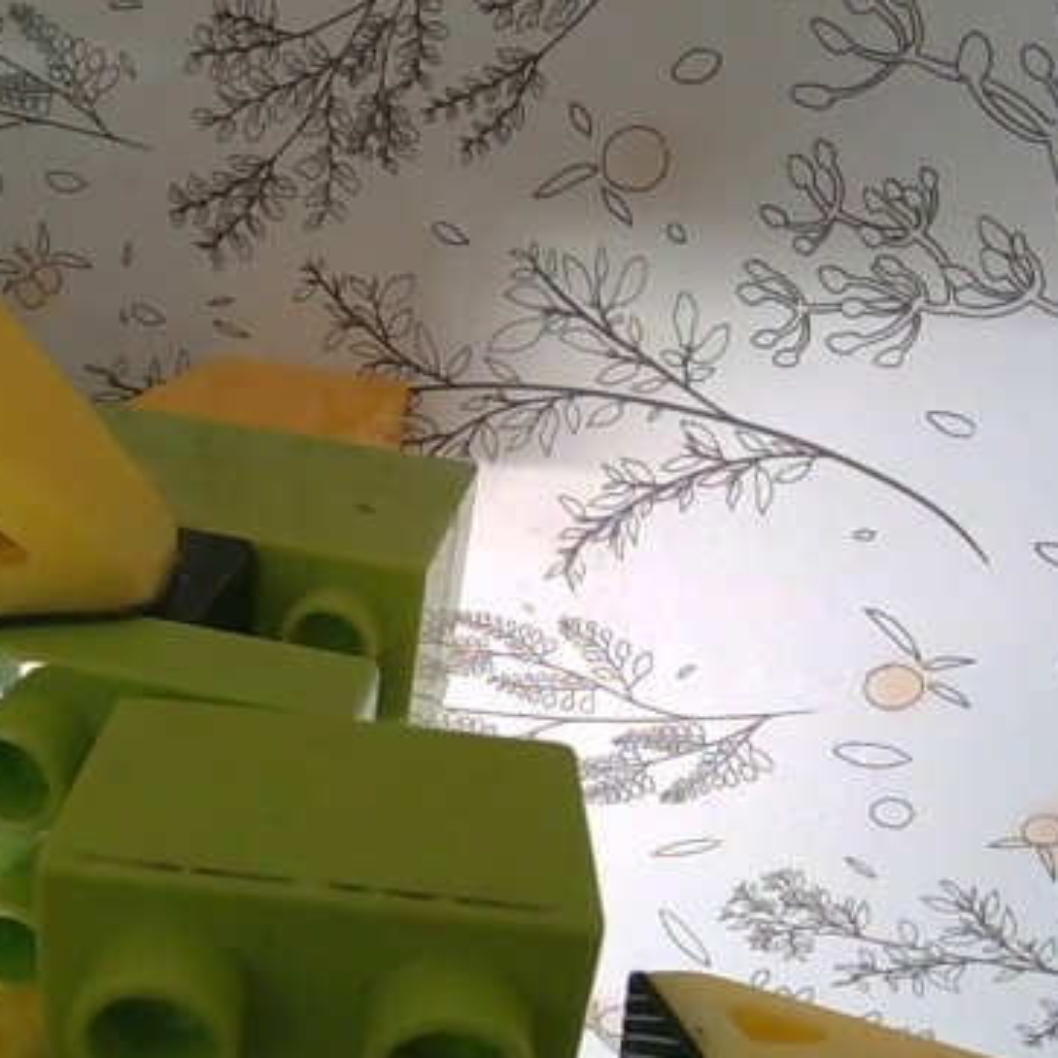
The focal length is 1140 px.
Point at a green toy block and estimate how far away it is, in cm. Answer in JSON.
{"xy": [324, 931], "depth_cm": 6.3}
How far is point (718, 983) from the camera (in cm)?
8.7
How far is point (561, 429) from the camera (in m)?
0.17
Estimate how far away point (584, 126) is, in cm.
15.9
